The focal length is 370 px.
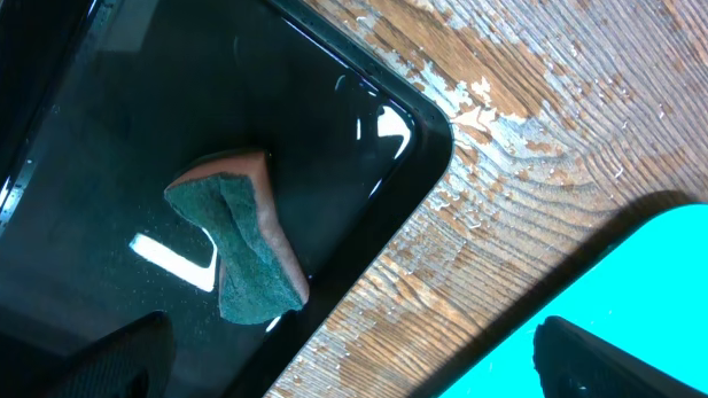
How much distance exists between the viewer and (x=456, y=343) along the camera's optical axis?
0.894 ft

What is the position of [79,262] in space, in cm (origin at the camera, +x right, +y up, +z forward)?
(-16.3, -3.7, 21.9)

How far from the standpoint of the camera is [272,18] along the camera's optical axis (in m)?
0.184

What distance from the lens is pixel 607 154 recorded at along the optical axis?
0.231 meters

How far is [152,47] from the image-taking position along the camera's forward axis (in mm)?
183

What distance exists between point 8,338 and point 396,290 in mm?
245

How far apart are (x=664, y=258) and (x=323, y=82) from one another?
26.7cm

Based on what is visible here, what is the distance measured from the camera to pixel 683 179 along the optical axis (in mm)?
243

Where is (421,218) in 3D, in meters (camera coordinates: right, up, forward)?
(0.043, -0.012, 0.234)

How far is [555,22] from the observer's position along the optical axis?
7.91 inches

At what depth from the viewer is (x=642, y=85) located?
0.218 metres

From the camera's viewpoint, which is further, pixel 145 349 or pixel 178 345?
pixel 178 345

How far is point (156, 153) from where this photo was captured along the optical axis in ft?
0.661

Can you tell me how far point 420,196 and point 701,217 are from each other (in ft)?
0.671

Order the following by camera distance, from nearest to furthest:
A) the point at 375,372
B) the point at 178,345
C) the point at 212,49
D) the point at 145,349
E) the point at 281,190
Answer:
the point at 145,349 < the point at 212,49 < the point at 281,190 < the point at 178,345 < the point at 375,372

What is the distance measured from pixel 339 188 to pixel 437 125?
68 millimetres

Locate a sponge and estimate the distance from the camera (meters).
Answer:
(246, 251), 0.195 meters

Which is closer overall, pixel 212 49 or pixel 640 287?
pixel 212 49
